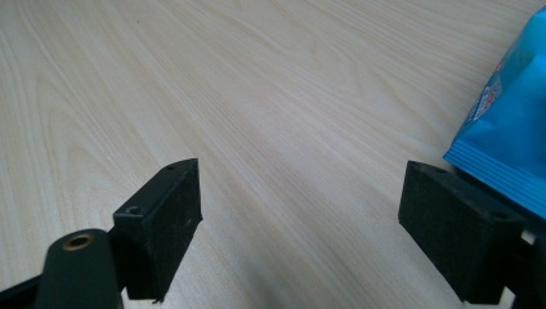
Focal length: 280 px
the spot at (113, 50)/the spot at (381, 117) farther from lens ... spot at (113, 50)
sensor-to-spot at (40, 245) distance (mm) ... 138
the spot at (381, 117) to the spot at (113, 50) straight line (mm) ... 210
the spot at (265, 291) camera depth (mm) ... 122
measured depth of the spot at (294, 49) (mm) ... 214
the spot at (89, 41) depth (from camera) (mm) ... 231
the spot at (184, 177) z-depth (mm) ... 85
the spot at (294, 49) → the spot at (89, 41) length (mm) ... 170
